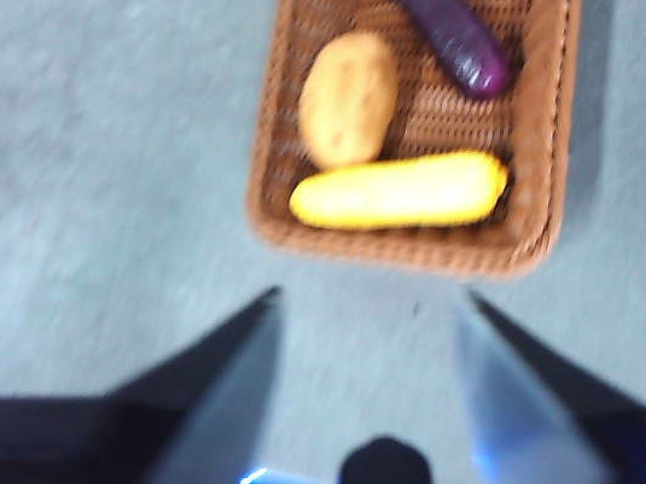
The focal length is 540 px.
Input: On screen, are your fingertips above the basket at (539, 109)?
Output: no
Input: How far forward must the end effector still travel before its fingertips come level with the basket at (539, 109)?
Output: 19.8 cm
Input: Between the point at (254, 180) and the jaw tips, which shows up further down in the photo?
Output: the jaw tips
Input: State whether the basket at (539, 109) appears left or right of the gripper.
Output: right
